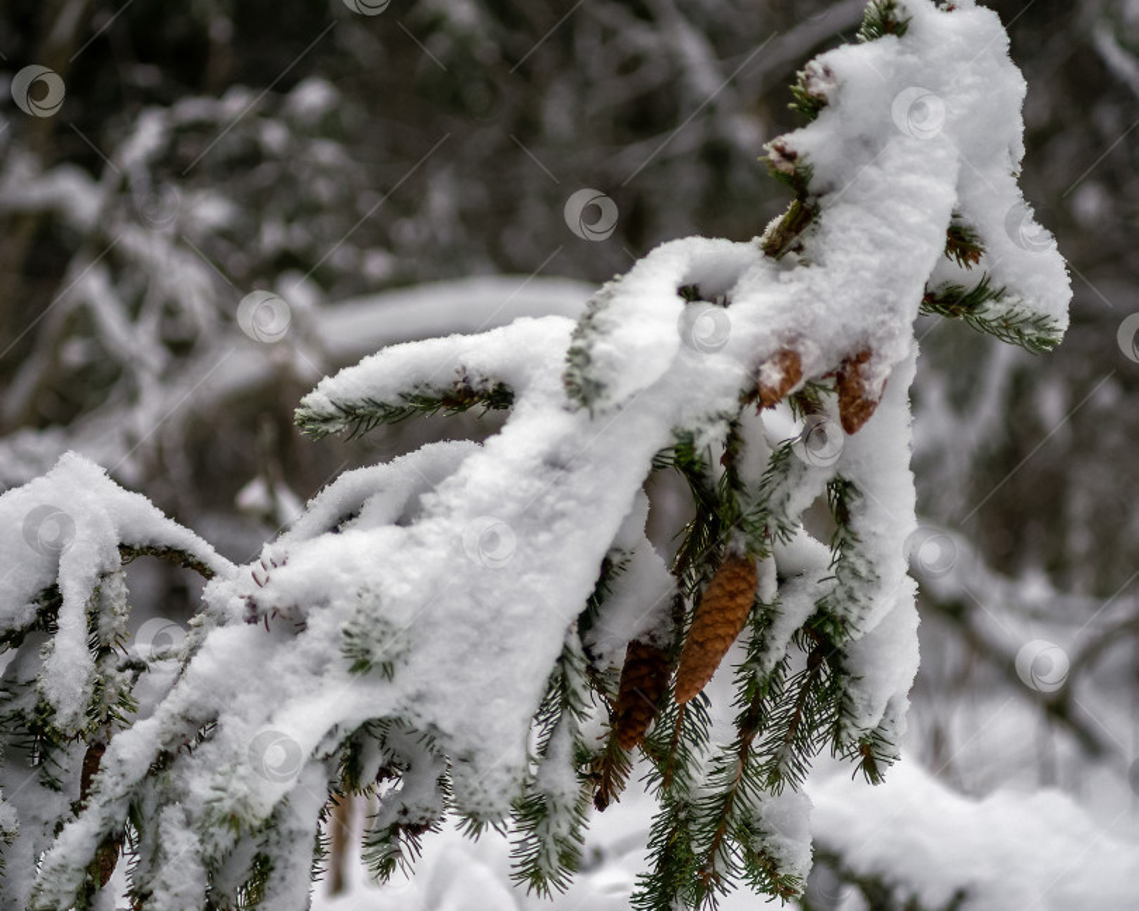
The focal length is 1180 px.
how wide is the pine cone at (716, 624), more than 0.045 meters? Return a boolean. False
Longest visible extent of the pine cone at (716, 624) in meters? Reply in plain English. close to 0.113 meters
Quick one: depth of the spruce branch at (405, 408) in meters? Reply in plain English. Estimated at 0.933 meters.
